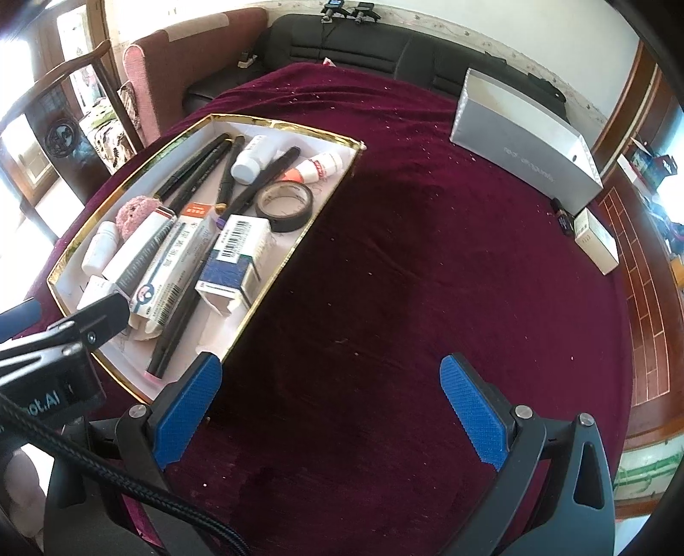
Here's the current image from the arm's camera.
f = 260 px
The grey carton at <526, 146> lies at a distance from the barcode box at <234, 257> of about 0.460 m.
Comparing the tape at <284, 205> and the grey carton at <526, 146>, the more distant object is the grey carton.
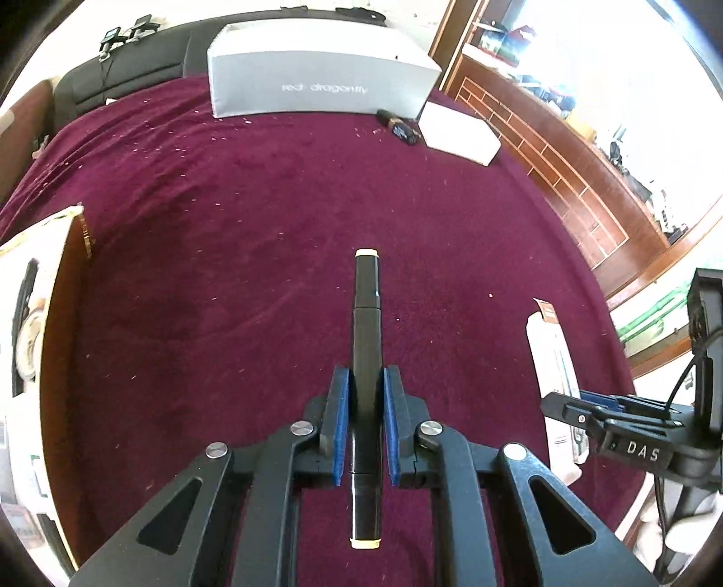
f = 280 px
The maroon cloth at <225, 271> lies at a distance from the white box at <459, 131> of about 0.322 m.
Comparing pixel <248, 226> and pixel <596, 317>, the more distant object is pixel <596, 317>.
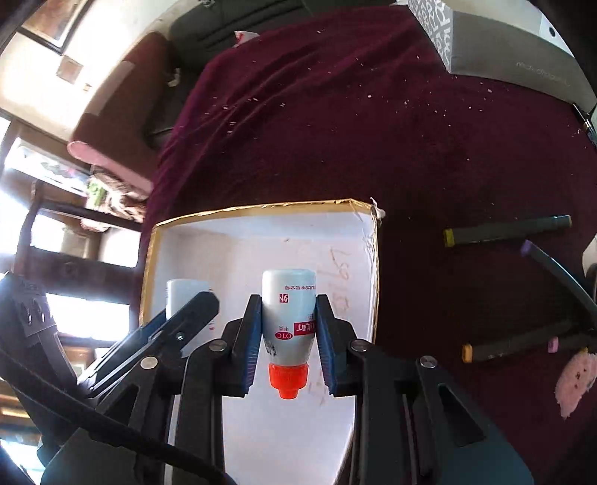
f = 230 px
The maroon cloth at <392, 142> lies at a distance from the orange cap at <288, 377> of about 0.208 m.
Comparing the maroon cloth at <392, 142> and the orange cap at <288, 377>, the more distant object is the maroon cloth.
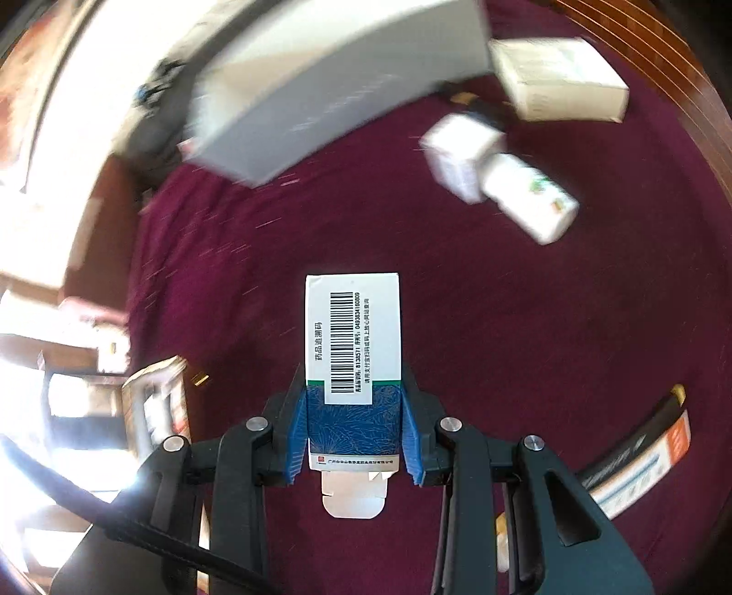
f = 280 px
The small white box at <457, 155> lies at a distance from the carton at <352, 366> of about 0.132 m.
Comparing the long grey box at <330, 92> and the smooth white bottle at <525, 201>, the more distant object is the long grey box.
